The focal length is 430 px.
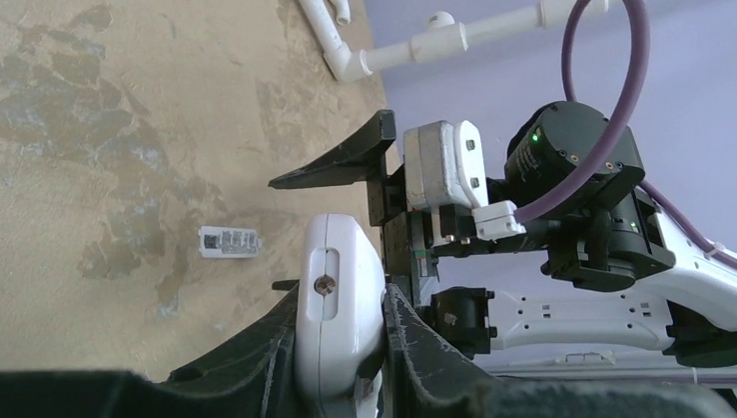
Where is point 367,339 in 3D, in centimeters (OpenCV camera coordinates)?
(0.0, 3.0, 9.8)

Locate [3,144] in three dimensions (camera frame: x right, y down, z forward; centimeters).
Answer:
(-18.0, -3.2, 21.2)

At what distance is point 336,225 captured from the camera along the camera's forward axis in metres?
0.110

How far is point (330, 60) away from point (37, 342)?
1.462 feet

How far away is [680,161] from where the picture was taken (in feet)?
2.265

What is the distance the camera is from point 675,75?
66.6 centimetres

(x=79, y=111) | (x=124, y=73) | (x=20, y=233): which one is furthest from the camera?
(x=124, y=73)

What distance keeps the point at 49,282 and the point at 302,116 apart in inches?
12.41

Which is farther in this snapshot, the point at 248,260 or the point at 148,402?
the point at 248,260

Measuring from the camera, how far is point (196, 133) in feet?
1.092

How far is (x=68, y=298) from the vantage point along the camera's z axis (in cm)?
22.7

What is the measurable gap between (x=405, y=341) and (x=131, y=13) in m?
0.312

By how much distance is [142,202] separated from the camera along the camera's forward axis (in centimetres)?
27.9

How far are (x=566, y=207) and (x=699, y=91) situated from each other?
0.578m

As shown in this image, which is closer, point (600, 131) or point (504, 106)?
point (600, 131)

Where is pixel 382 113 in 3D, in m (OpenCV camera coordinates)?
(0.009, -0.059, 0.269)

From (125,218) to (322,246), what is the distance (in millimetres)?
211

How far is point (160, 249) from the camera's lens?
0.933 feet

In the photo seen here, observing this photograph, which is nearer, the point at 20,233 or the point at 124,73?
the point at 20,233

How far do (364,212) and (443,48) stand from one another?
0.773 ft

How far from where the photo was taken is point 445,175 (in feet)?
0.672

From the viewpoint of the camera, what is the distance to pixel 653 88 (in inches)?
26.79

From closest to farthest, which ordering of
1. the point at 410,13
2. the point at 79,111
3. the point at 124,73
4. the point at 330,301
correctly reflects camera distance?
the point at 330,301
the point at 79,111
the point at 124,73
the point at 410,13
